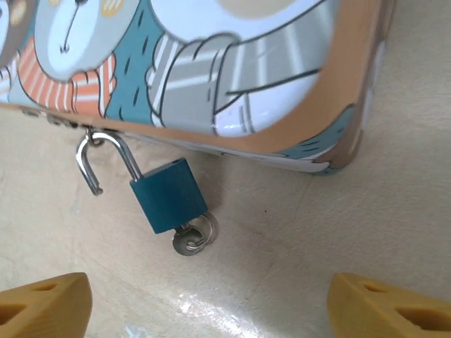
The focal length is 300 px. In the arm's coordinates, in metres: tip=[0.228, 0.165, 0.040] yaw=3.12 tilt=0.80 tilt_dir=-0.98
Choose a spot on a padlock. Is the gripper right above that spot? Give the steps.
Padlock: at (167, 192)
Spot straight below the gripper: (248, 274)
Offset right in the image ≈ -0.023 m
Offset up in the image ≈ 0.033 m
Image right, in the arm's axes = (cos(yaw), sin(yaw)) = (cos(3.12), sin(3.12)) = (-1.000, 0.022)
Image up, in the arm's axes = (-sin(yaw), cos(yaw)) = (-0.022, -1.000)
Move = offset right · image right + offset up · image up = -0.023 · (-1.000, 0.022) + 0.033 · (-0.022, -1.000) = (0.022, -0.034) m
New position = tip + move = (0.228, 0.165) + (0.022, -0.034) = (0.250, 0.131) m
Length of the move = √(0.022² + (-0.034)²) = 0.040 m
Lined up (within 0.02 m)? 0.040 ≥ 0.02, so no
